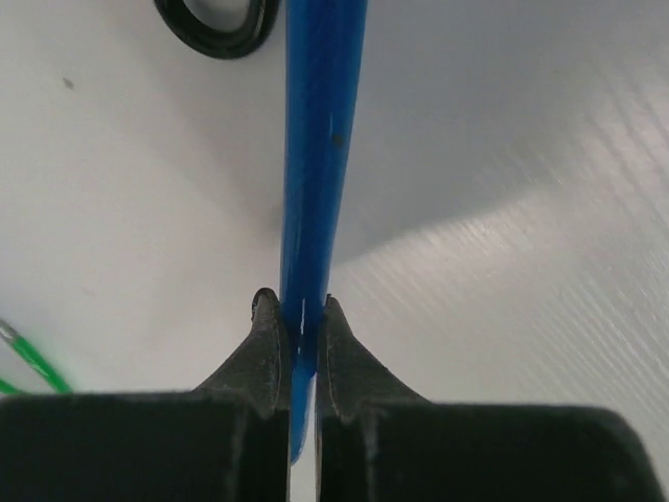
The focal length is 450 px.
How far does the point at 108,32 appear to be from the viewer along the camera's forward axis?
4.98 inches

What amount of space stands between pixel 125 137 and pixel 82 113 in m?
0.019

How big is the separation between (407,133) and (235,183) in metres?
0.063

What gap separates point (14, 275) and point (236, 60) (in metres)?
0.278

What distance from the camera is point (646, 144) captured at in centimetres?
9.4

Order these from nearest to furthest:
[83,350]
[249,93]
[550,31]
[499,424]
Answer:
[499,424], [550,31], [249,93], [83,350]

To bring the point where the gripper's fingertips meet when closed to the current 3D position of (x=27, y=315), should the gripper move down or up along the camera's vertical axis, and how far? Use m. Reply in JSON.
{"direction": "down", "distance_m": 0.035}

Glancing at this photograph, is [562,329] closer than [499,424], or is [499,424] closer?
[499,424]

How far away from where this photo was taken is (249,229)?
16.3 cm

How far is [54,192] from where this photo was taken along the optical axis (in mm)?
200

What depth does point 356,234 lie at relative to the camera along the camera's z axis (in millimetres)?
143

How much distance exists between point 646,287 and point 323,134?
91mm

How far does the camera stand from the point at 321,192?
0.094 metres

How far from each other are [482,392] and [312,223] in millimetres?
116

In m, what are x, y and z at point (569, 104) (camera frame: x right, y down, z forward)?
(0.048, -0.030, 0.094)

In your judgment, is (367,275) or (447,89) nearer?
(447,89)

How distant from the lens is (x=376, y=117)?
11.3 centimetres

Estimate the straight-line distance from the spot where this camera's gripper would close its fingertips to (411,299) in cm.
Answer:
3.5

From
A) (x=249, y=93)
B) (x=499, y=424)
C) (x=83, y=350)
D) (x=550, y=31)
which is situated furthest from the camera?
(x=83, y=350)

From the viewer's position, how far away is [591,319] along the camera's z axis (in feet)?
0.427

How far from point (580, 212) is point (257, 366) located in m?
0.083

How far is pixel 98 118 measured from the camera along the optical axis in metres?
0.153

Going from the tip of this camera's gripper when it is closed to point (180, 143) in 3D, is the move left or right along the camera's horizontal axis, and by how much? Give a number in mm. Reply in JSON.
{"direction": "left", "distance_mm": 42}

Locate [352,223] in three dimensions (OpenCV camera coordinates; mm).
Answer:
(5, -9, 141)

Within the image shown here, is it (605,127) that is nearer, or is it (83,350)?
(605,127)

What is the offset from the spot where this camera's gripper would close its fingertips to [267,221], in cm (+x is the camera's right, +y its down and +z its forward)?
(-1.4, -2.7, 0.7)

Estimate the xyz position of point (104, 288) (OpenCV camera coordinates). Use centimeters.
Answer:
(-13.2, 2.1, 25.0)
